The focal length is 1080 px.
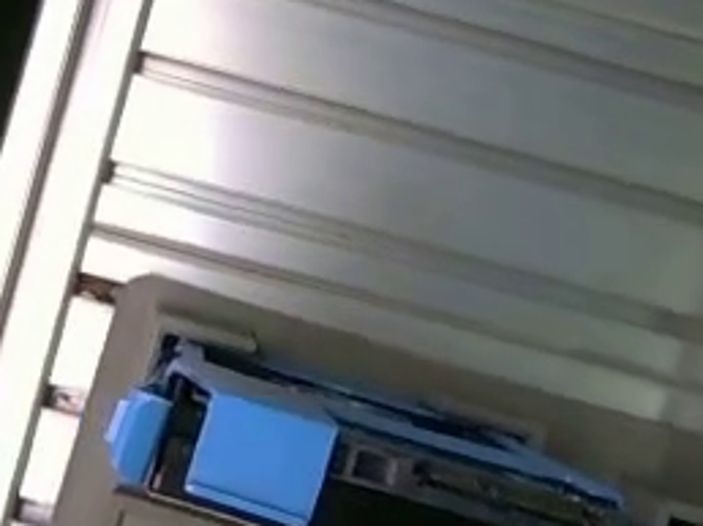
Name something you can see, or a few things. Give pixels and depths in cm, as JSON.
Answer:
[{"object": "grey holder", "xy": [80, 481], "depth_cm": 35.9}, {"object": "ribbed aluminium table", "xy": [595, 69], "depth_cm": 38.8}, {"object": "dark rectangular blue-railed hard disk", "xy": [426, 486], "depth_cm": 22.4}]

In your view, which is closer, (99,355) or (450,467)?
(450,467)

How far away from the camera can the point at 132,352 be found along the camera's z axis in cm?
35.8

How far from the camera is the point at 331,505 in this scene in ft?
0.724

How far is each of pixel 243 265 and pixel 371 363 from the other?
0.055 m

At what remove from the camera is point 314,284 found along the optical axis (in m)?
0.376

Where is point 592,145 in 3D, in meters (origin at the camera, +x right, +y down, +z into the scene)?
(0.084, -0.042, 0.388)

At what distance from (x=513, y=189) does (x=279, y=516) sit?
0.199 m

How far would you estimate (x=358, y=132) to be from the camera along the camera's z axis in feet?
1.237

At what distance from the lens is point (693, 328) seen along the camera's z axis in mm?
393

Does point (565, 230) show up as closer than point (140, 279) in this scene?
No

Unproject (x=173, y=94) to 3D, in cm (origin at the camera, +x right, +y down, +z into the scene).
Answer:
(-6.2, -5.9, 36.8)

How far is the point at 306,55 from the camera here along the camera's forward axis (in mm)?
374

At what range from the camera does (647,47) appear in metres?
0.390

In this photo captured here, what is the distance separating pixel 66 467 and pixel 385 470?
175mm

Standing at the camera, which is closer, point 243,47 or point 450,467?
point 450,467

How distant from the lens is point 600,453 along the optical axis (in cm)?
38.4

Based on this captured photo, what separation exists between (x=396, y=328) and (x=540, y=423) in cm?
5.8
